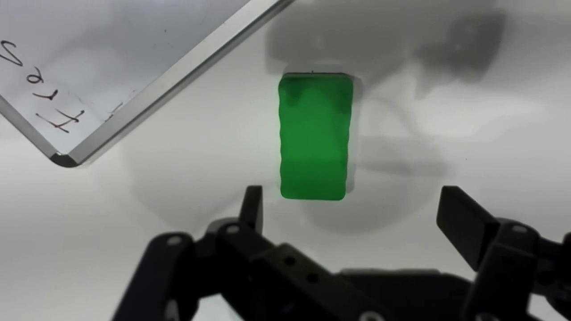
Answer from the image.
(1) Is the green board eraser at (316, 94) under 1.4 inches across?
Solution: nope
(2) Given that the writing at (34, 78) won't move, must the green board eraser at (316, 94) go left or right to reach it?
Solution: left
